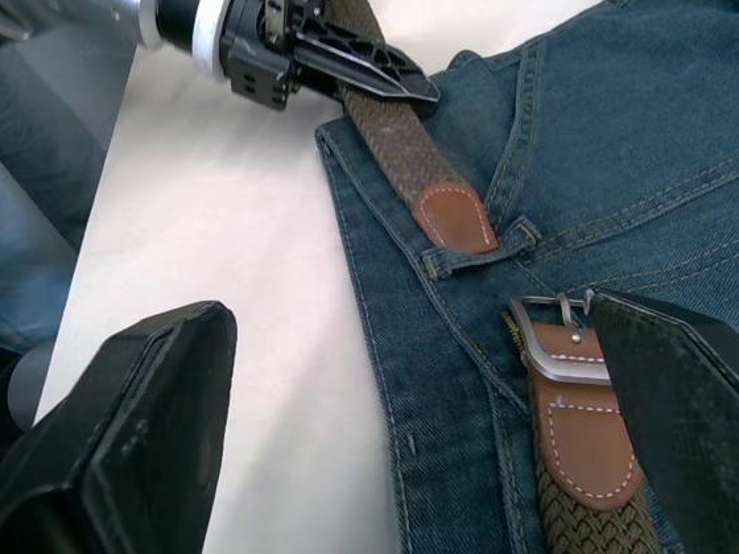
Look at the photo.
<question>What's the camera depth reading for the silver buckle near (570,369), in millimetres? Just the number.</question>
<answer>152</answer>
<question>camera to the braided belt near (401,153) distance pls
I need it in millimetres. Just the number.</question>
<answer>232</answer>
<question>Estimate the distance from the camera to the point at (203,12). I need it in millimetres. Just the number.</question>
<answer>222</answer>
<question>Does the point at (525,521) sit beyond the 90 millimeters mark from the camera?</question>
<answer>Yes.</answer>
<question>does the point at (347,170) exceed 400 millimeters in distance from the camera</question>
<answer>No.</answer>
